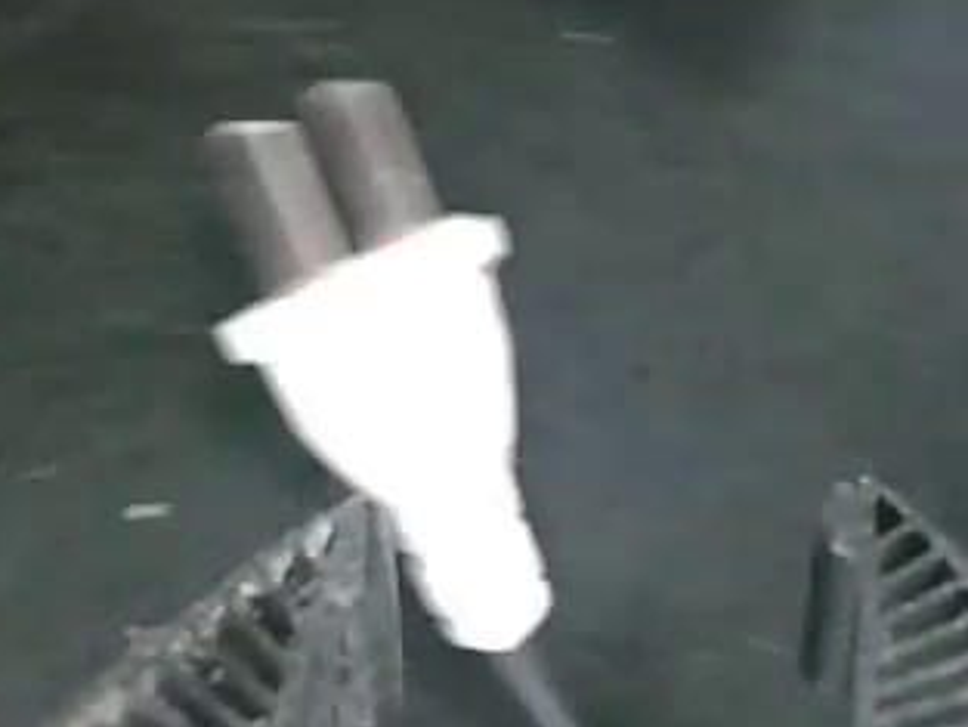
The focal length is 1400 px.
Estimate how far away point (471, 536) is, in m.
0.130
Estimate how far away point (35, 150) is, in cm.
12.3
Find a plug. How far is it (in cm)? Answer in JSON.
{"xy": [378, 335], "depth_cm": 12.0}
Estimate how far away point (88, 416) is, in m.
0.129
